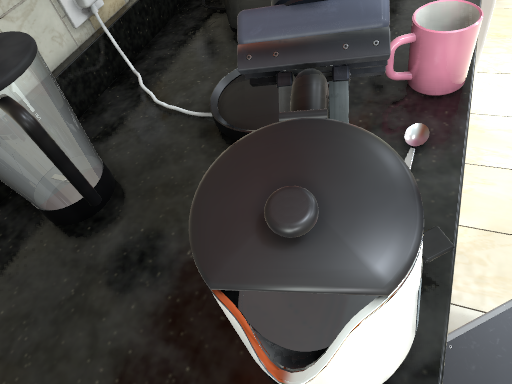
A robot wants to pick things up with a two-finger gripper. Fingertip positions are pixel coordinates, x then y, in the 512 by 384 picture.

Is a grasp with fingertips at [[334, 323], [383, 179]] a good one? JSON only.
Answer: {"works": false, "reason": "misses"}

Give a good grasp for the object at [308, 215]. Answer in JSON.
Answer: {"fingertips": [[247, 235], [342, 209]]}

